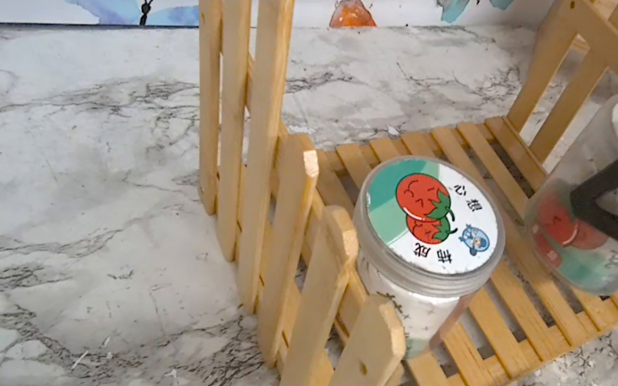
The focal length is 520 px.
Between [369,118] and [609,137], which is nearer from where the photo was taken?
[609,137]

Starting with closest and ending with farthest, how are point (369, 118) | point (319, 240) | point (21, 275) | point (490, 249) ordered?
point (319, 240)
point (490, 249)
point (21, 275)
point (369, 118)

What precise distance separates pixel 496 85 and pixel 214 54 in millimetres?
362

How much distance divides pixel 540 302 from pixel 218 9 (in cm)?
28.4

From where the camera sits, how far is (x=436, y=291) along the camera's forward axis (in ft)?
0.821

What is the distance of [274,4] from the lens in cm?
19.2

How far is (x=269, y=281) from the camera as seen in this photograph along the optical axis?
26.7cm

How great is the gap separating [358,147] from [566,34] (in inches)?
7.44

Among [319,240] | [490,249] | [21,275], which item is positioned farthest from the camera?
[21,275]

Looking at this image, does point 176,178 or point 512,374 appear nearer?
point 512,374

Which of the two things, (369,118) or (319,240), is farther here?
(369,118)

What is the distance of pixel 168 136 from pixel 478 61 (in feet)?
1.122

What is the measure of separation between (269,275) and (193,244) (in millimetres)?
114

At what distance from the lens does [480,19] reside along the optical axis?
62.1cm

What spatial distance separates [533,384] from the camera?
33.4 cm

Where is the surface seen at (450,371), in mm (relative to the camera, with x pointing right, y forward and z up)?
(94, 323, -111)

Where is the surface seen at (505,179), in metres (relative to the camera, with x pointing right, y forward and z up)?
(0.172, 0.426, 0.010)

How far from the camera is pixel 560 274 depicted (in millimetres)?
305

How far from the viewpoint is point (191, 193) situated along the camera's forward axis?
39.1cm

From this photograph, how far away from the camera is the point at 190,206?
38.3cm

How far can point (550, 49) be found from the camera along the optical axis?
41.5 centimetres

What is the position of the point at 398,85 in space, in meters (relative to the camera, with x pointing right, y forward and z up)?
(0.092, 0.513, 0.098)

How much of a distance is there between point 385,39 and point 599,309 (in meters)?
0.337
